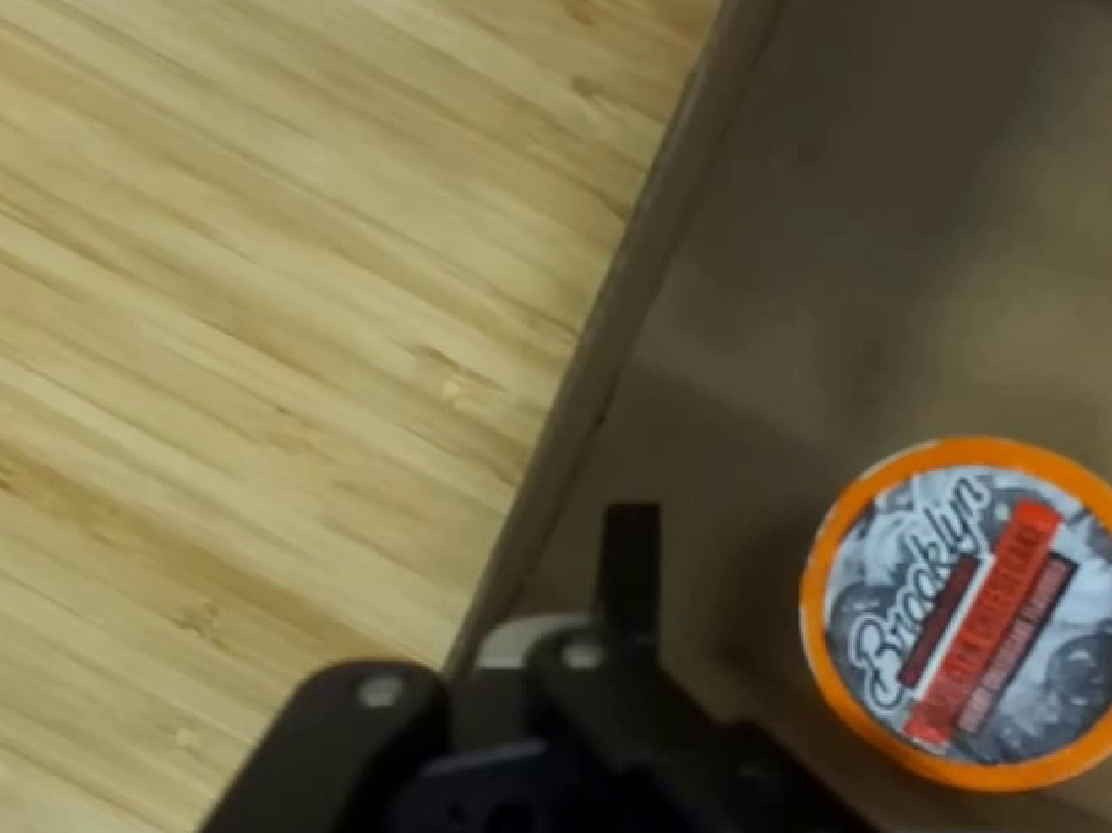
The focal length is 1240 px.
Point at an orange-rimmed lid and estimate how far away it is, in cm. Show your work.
Pixel: (984, 587)
Edges: (931, 778), (1041, 449)
Size in the image = √((1041 - 931)² + (778 - 449)²) = 347 px
Physical size ≈ 4.8 cm
Distance = focal length · physical size / size in the image = 1240 · 4.8 / 347 = 17.2 cm
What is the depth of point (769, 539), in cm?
22.2
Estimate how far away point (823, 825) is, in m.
0.089
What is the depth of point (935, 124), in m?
0.210
